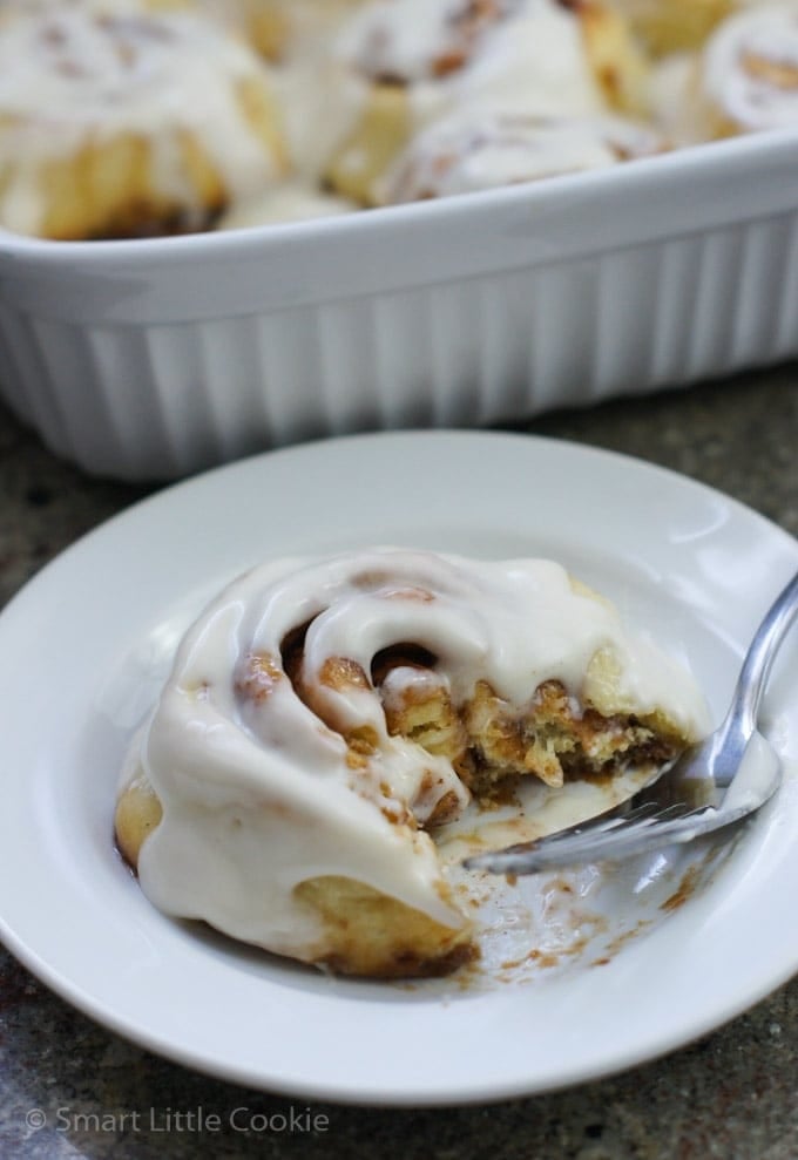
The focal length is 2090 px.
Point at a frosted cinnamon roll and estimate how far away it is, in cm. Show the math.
Location: (374, 741)
Opposite edges: (126, 854), (642, 638)
Size in pixels = √((642 - 126)² + (854 - 638)²) = 559 px
True size ≈ 9.5 cm
Depth = focal length × true size / size in pixels = 2090 × 9.5 / 559 = 35.5 cm
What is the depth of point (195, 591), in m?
0.408
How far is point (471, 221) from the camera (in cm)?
41.4
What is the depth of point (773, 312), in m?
0.469
